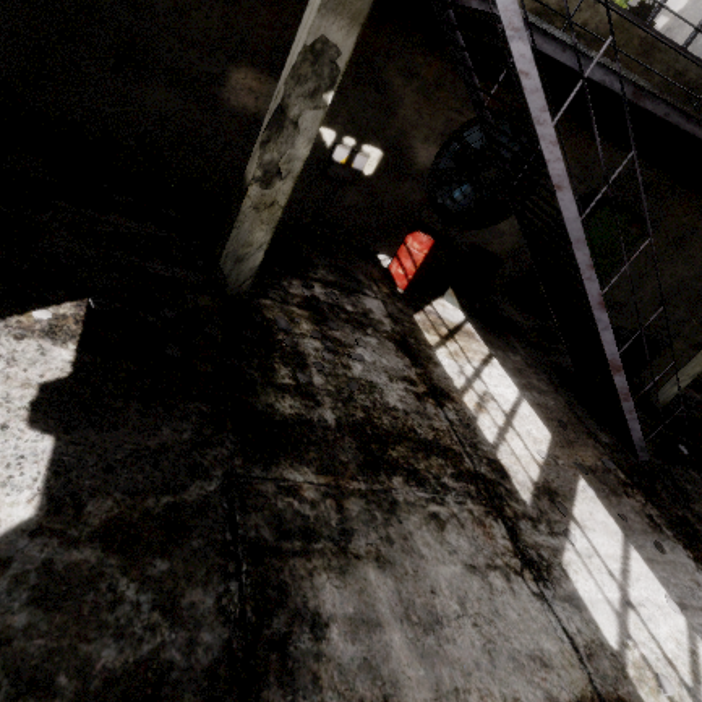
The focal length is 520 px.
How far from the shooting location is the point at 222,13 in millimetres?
6738

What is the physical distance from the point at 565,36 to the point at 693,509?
244 inches

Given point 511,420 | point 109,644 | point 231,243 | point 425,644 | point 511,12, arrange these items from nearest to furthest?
point 109,644
point 511,12
point 425,644
point 231,243
point 511,420

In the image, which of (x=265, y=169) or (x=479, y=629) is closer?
(x=479, y=629)

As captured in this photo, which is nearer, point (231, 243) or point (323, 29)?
point (323, 29)

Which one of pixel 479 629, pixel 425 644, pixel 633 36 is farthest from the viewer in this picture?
pixel 633 36

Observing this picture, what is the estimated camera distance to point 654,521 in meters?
6.89

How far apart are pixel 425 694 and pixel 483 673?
1.91 ft

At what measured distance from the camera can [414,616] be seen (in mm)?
4101

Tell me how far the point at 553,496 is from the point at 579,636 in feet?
5.53

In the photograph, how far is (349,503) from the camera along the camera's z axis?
4645 mm

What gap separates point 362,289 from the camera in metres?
8.27

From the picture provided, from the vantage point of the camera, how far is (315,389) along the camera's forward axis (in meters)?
5.66

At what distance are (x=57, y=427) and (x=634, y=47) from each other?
33.0ft

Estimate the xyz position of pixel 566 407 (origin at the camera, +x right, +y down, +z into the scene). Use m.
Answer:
(3.15, 0.81, 8.31)

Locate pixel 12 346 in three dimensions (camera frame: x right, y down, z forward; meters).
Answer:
(-2.89, -0.04, 4.09)

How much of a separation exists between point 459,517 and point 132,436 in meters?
3.13

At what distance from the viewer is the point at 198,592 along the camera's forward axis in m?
3.39

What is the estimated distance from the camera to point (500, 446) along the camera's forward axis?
655cm

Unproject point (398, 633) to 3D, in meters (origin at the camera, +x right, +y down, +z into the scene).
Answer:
(0.30, 2.01, 3.92)

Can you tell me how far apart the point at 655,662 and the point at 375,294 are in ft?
17.7

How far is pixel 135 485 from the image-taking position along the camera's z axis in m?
3.72

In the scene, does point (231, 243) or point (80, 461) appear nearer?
point (80, 461)
